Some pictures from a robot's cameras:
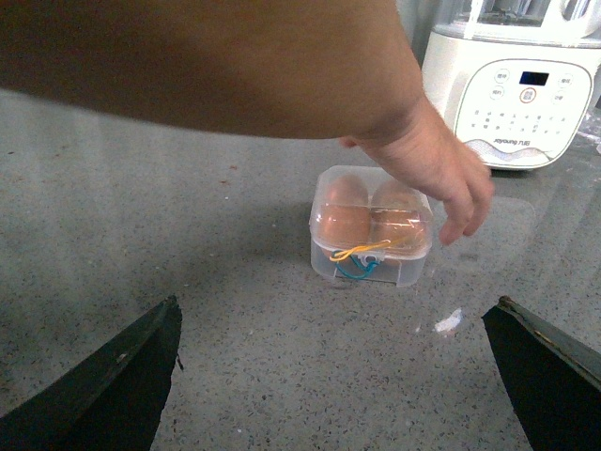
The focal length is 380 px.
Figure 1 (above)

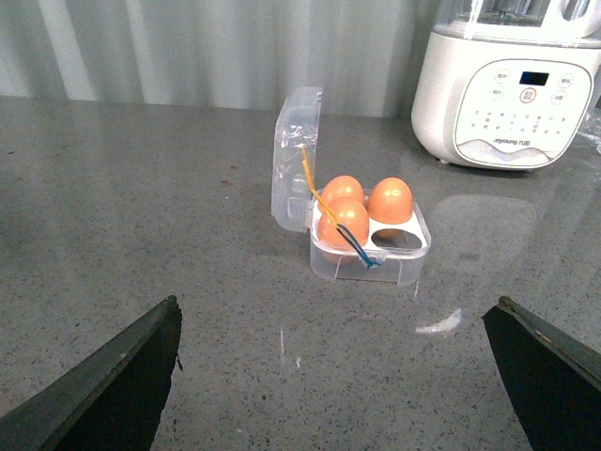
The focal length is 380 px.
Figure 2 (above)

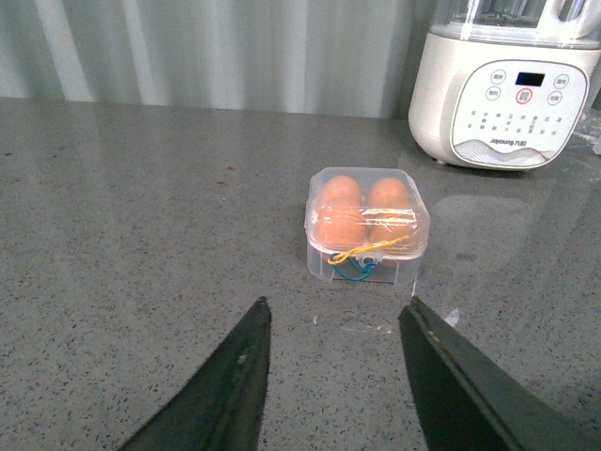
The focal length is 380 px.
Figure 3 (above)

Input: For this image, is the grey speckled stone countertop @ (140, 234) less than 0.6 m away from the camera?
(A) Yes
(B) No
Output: (A) Yes
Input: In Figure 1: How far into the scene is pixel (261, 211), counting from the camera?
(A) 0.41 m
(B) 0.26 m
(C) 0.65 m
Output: (A) 0.41 m
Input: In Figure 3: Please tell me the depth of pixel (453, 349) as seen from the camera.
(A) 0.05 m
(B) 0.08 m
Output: (B) 0.08 m
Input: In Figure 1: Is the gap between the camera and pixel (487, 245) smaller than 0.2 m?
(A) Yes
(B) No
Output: (B) No
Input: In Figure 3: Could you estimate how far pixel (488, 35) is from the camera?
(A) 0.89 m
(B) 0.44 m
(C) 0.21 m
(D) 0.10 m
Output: (B) 0.44 m
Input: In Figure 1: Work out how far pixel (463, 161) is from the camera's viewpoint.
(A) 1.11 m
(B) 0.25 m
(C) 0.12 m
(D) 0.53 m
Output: (B) 0.25 m
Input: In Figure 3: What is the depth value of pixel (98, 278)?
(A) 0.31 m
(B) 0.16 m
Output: (A) 0.31 m
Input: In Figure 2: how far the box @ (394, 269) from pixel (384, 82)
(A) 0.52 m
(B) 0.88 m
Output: (A) 0.52 m
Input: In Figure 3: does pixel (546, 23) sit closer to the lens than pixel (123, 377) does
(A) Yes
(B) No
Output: (B) No
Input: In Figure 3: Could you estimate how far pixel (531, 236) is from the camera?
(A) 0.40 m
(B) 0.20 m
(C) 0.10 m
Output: (A) 0.40 m
